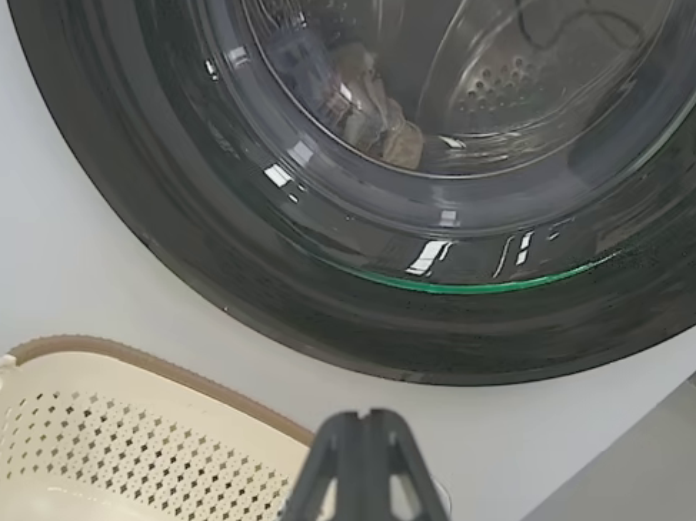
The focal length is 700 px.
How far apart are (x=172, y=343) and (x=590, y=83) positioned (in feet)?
1.10

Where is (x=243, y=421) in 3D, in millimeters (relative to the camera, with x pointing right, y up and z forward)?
(-78, -121, 515)

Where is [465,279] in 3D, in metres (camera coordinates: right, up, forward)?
(0.071, -0.012, 0.421)

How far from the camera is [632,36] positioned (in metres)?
0.37

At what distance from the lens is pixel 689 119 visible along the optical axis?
36.4cm

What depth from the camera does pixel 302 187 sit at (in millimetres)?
425

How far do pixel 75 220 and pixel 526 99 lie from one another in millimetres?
299

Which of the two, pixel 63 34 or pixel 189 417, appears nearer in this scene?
pixel 63 34

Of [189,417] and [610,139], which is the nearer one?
[610,139]

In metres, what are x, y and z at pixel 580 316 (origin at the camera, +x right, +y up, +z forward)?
(0.138, -0.034, 0.407)

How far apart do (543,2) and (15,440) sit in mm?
439

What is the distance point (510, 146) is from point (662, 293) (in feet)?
0.41

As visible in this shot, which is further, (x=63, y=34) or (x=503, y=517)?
(x=503, y=517)

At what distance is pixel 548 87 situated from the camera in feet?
1.31

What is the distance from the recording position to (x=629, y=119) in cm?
38.4

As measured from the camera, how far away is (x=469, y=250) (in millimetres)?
421

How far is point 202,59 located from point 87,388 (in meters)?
0.24

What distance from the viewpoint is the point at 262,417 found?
1.686 ft

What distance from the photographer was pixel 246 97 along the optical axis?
420 millimetres

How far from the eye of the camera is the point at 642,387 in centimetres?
47.8
